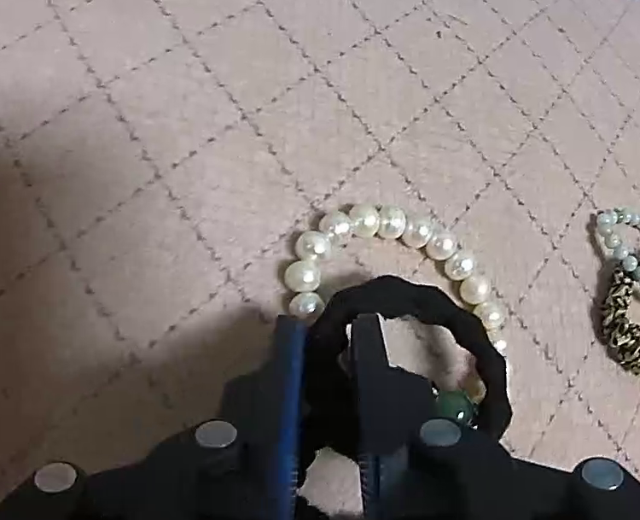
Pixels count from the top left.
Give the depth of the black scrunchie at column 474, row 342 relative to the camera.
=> about 0.145 m
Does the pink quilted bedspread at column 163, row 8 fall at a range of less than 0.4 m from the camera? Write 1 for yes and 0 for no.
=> 1
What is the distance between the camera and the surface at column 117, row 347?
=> about 0.123 m
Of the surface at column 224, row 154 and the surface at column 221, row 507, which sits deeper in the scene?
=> the surface at column 224, row 154
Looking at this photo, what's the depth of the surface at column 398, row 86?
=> about 0.179 m
